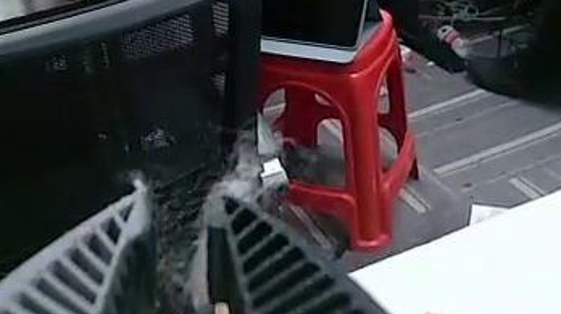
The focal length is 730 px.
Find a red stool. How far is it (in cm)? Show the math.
Position in the image: (321, 90)
Endpoints: (326, 63), (379, 247)
Size in the image = √((379 − 326)² + (247 − 63)²) = 191 px
Real size ≈ 39.7 cm
Depth = focal length × real size / size in the image = 730 × 39.7 / 191 = 151.7 cm
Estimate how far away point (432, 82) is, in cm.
201.8
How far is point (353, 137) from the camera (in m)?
1.400
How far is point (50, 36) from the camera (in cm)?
49.7
